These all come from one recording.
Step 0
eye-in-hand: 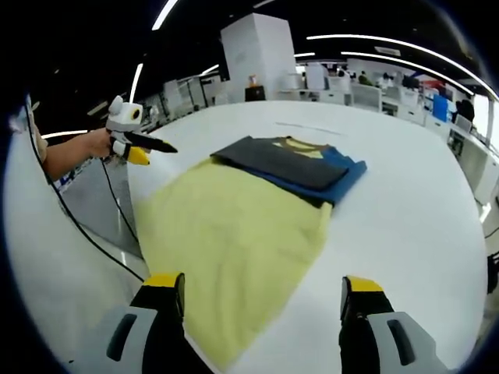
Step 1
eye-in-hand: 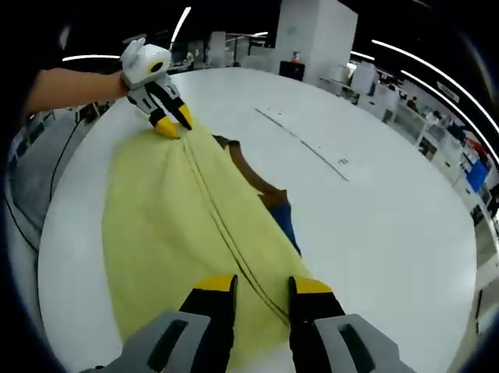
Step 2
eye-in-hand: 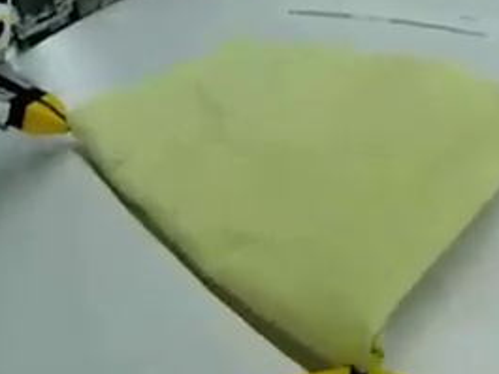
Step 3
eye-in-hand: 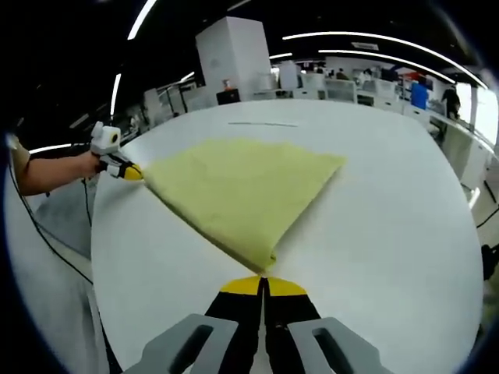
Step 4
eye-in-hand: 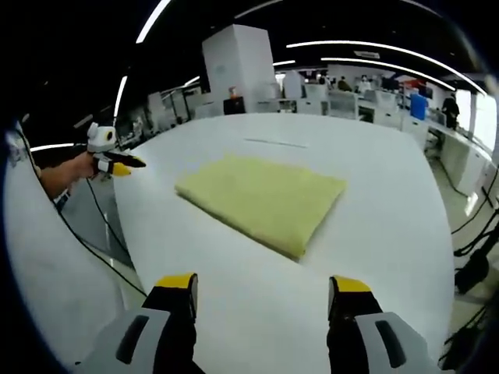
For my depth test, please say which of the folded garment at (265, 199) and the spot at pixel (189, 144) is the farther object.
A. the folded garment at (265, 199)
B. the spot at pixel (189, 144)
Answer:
B. the spot at pixel (189, 144)
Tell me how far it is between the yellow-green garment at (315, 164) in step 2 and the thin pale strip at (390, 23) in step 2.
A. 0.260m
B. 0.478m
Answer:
A. 0.260m
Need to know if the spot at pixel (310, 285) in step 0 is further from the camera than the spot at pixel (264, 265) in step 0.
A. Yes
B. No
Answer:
B. No
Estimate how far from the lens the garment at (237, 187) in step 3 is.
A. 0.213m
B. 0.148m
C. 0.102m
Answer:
A. 0.213m
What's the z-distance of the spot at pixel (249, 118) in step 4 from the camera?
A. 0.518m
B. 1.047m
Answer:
B. 1.047m
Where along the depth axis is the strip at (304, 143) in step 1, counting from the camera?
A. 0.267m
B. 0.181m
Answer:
A. 0.267m
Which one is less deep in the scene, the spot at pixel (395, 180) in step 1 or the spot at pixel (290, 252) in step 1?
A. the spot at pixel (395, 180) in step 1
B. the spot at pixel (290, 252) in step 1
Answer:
B. the spot at pixel (290, 252) in step 1
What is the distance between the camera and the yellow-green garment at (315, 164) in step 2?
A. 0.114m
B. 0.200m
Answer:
B. 0.200m
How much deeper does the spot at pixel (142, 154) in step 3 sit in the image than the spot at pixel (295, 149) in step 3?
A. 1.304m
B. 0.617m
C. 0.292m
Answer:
C. 0.292m
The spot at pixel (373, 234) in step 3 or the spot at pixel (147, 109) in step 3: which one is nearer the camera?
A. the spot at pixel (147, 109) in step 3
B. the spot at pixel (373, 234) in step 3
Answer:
B. the spot at pixel (373, 234) in step 3
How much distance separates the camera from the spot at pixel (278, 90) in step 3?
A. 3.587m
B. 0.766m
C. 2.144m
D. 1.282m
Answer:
C. 2.144m
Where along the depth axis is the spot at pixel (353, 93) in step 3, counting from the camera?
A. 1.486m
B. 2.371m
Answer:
A. 1.486m
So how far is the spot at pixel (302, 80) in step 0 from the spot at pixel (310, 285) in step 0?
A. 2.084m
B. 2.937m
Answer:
B. 2.937m
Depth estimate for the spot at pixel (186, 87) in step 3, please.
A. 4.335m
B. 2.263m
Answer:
A. 4.335m
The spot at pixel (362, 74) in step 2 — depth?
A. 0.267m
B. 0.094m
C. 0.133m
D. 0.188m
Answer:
A. 0.267m
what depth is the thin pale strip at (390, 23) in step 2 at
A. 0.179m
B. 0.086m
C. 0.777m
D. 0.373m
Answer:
D. 0.373m
